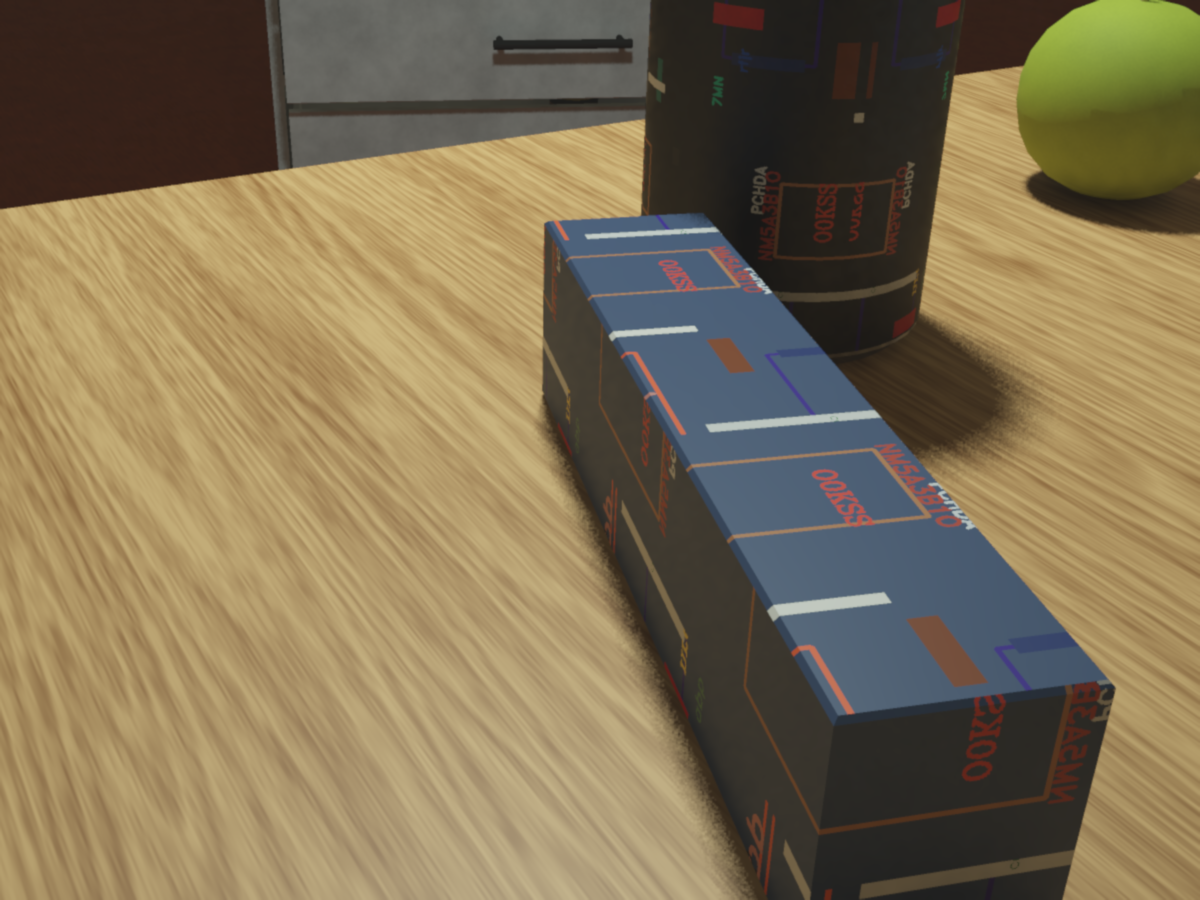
**Question:** Which object, the point at (697, 174) or the box seen at (812, 586), has more distance to the camera?
**Answer:** The point at (697, 174)

**Question:** Does the point at (854, 3) sit beyond the 20cm mark from the camera? (Y/N)
**Answer:** Y

**Question:** Tell me the distance from the viewpoint to the point at (371, 598). Measure in centimetres.
**Answer:** 26.2cm

**Question:** Where along the depth axis is the point at (1100, 505), counting from the camera, in centimetres?
**Answer:** 29.9cm

**Question:** The point at (870, 554) — depth, in centimetres?
**Answer:** 20.0cm

